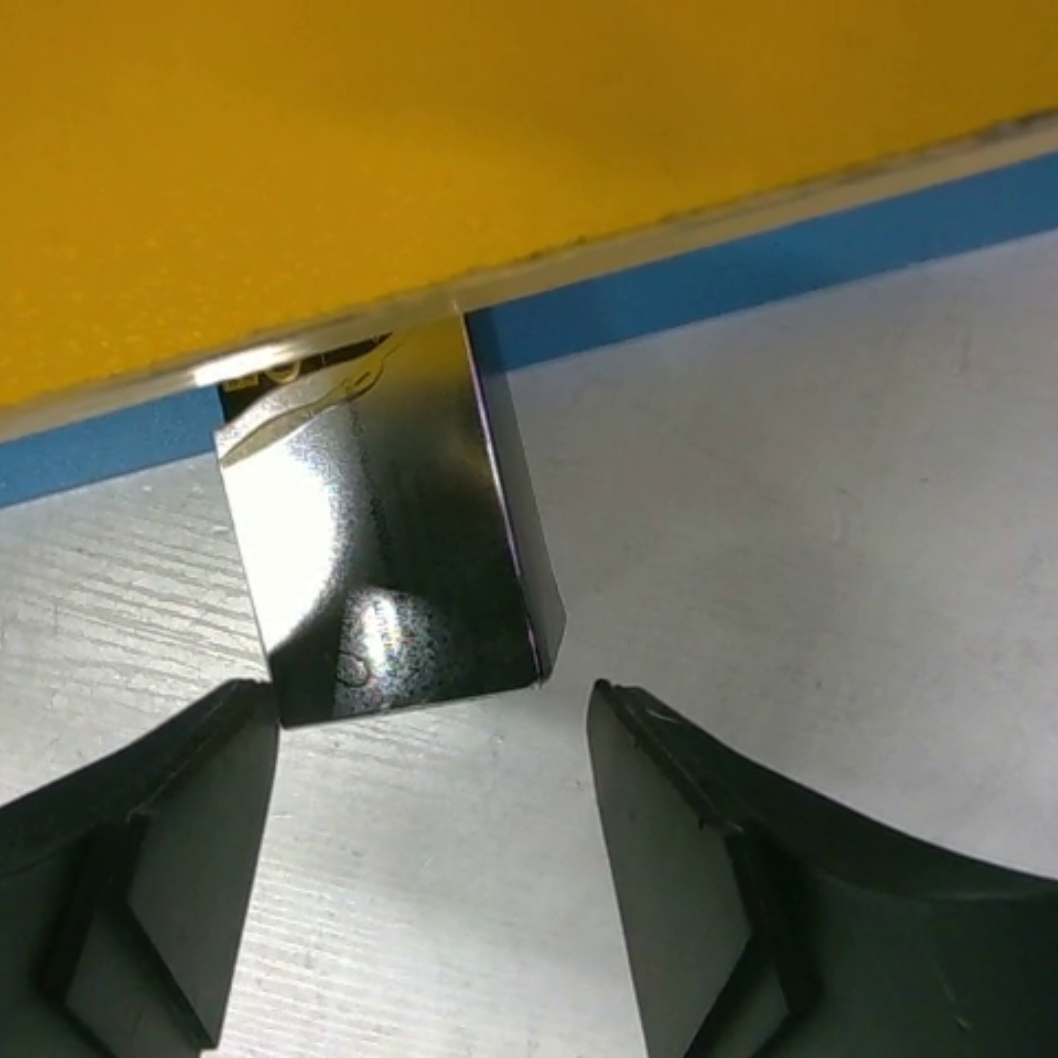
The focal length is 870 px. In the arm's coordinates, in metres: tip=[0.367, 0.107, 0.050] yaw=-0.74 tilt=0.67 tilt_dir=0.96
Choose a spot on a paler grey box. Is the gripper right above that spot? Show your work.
Paler grey box: at (402, 589)
Where the gripper would land: (412, 635)
Offset right in the image ≈ -0.001 m
Offset up in the image ≈ 0.011 m
Image right, in the arm's axes = (cos(yaw), sin(yaw)) = (cos(-0.74), sin(-0.74)) = (0.738, -0.674)
Image up, in the arm's axes = (-sin(yaw), cos(yaw)) = (0.674, 0.738)
Move = offset right × image right + offset up × image up = -0.001 × (0.738, -0.674) + 0.011 × (0.674, 0.738) = (0.007, 0.009) m
New position = tip + move = (0.367, 0.107) + (0.007, 0.009) = (0.374, 0.116) m
Distance to move = √(0.007² + 0.009²) = 0.011 m
Lined up (within 0.02 m)? 0.011 < 0.02, so yes
